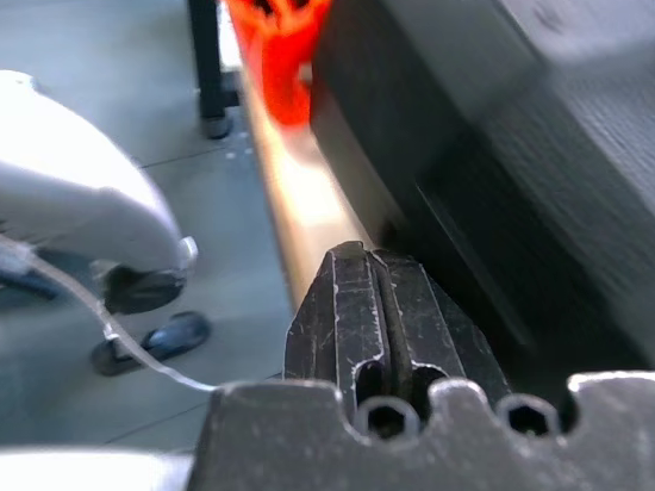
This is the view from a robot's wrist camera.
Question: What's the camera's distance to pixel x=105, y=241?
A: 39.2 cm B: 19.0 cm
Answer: A: 39.2 cm

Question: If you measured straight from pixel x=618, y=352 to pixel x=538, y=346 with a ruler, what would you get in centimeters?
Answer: 1.0 cm

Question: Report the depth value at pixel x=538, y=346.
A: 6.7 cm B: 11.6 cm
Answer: A: 6.7 cm

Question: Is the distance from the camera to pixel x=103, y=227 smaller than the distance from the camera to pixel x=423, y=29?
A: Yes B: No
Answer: B: No

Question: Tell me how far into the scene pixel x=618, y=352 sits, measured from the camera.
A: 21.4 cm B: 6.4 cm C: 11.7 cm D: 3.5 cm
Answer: B: 6.4 cm

